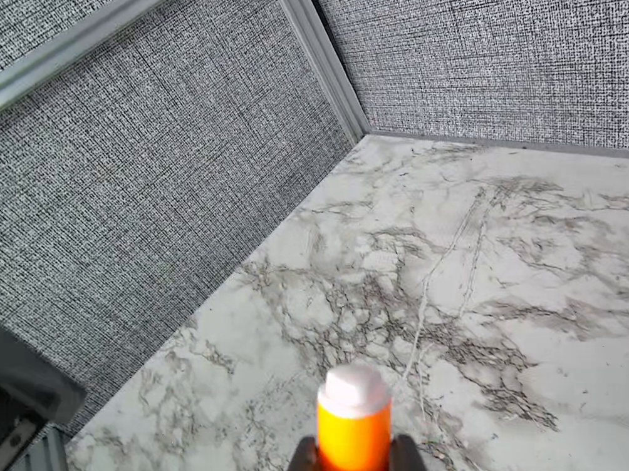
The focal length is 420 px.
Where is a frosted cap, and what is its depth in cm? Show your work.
Location: (352, 392)
Endpoints: (318, 391), (387, 391)
Span in pixels = 387 − 318 = 69 px
Real span ≈ 1.4 cm
Depth = focal length × real span / span in pixels = 420 × 1.4 / 69 = 8.5 cm
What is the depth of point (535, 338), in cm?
40.1
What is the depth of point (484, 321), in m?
0.44
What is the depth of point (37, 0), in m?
0.56
